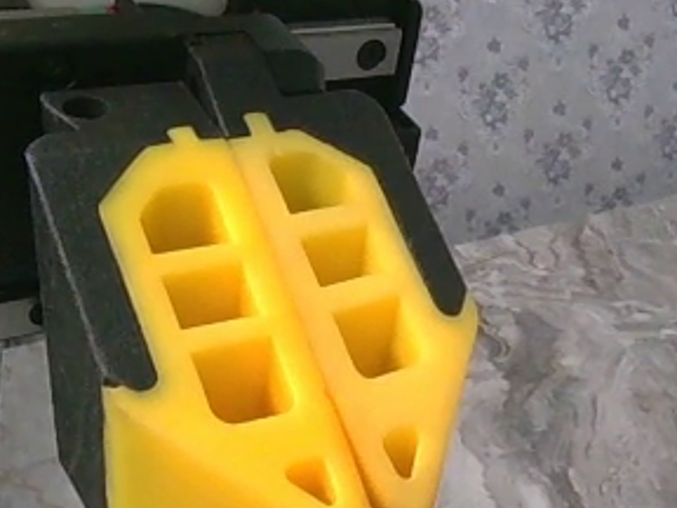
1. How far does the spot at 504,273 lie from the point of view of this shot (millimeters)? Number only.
713
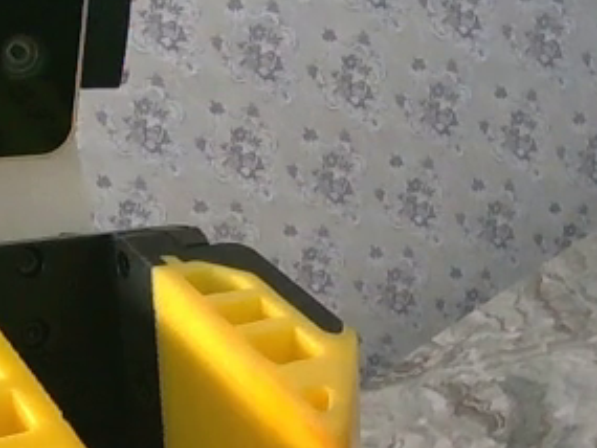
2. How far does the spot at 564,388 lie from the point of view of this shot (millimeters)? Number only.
603
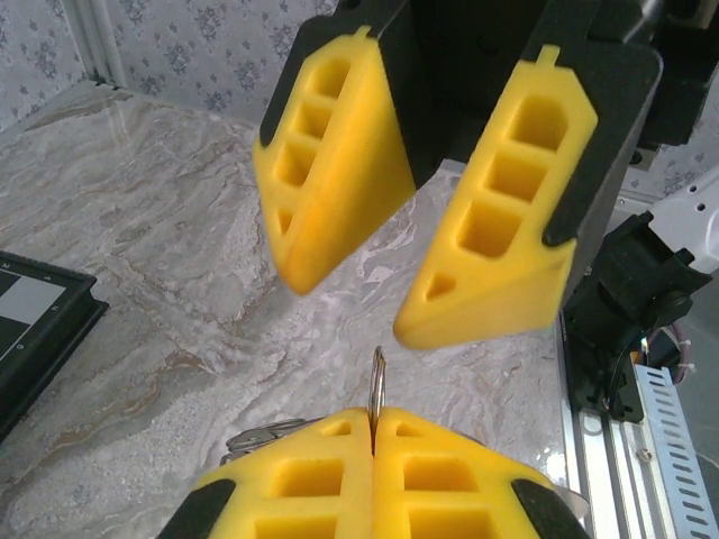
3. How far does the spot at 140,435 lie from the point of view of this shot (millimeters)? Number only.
350
